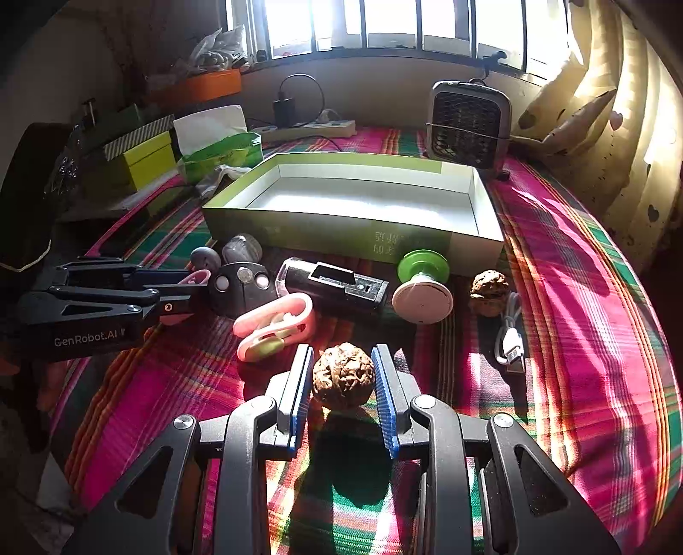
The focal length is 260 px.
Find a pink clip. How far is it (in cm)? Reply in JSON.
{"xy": [283, 322], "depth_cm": 13.5}
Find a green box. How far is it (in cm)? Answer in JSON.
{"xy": [375, 207], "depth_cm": 24.5}
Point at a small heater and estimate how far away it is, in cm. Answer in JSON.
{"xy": [470, 120], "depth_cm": 25.8}
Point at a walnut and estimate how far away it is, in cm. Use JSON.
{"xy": [345, 372], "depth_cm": 10.0}
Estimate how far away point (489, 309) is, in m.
0.136
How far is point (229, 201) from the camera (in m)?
0.233
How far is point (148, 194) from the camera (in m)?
0.382
